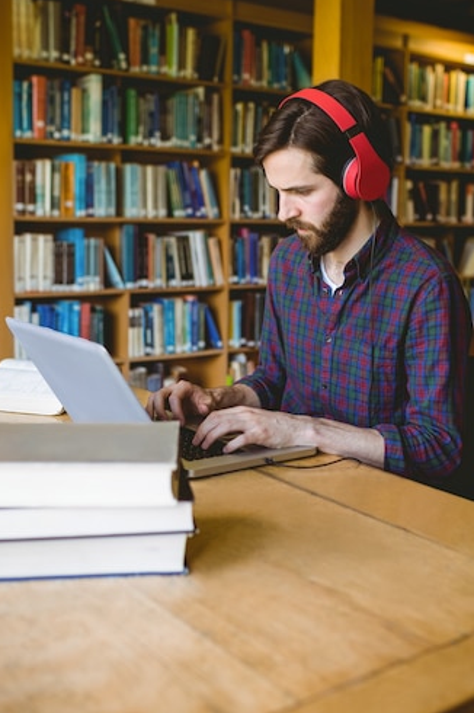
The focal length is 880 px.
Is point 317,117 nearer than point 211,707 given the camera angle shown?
No

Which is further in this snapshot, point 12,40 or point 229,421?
point 12,40

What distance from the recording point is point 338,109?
1765 millimetres

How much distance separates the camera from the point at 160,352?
4637mm

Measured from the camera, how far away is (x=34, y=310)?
4.28 metres

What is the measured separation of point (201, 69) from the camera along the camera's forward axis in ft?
15.0

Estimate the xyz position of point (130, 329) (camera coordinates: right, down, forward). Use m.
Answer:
(-0.55, -0.14, 4.52)

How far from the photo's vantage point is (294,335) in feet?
6.50

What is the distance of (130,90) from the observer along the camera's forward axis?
14.4 ft

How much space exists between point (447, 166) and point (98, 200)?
8.67ft

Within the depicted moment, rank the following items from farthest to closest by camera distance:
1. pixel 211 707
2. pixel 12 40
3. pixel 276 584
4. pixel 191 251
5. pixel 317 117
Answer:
pixel 191 251 > pixel 12 40 > pixel 317 117 > pixel 276 584 > pixel 211 707

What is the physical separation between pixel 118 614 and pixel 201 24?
4.38m

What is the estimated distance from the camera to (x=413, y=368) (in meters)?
1.68

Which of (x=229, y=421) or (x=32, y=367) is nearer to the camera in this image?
(x=229, y=421)

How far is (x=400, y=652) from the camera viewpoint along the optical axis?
0.86 metres

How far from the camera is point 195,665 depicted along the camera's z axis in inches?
32.7

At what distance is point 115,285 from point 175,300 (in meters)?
0.37

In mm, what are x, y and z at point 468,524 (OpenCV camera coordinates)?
(321, 232, 1218)

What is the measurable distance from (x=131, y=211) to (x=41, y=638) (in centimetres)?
373

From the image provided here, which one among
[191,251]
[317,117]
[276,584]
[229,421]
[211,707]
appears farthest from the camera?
[191,251]

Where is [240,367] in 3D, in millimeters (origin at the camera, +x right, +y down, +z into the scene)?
(21, 62, 5000)

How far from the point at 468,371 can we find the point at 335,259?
0.37 meters

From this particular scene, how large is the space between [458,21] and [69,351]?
5.30 m
